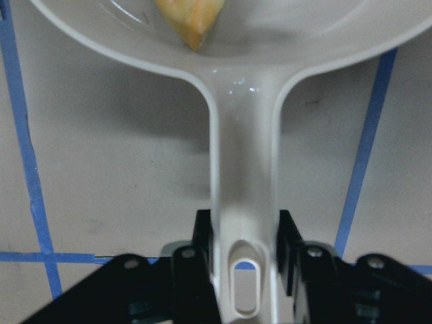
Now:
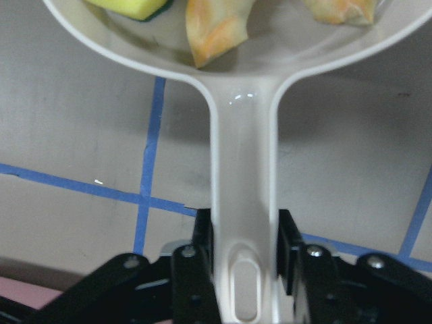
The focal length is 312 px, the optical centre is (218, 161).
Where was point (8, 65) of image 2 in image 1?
out of view
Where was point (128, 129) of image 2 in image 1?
[4, 188]
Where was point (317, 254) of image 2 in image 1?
on the gripper
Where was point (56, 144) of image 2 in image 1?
out of view
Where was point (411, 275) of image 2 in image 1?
on the gripper
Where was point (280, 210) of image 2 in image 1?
on the gripper
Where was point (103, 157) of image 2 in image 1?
out of view
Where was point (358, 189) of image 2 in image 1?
hidden
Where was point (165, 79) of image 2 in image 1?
[27, 126]
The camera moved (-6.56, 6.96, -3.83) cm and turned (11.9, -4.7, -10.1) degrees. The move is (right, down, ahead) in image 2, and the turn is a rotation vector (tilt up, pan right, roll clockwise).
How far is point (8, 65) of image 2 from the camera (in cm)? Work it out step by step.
In image 1: out of view, so can't triangulate
Depth ≈ 27.6 cm
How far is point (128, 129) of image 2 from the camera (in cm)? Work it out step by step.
In image 1: (4, 188)
Lens distortion: small
Corrected for the turn = (4, 188) rotated by (-11.9, 4.7, 10.1) degrees = (28, 216)
Shift in x = 28 - 128 = -100 px
Pixels from centre = 28 - 218 = -190 px
Depth = (focal length × move right - pixels from centre × move ahead) / shift = (312 × (-6.56) - (-190) × (-3.83)) / (-100) = (-2046.72 - 727.7) / (-100) = -2774.42 / (-100) = 27.7 cm
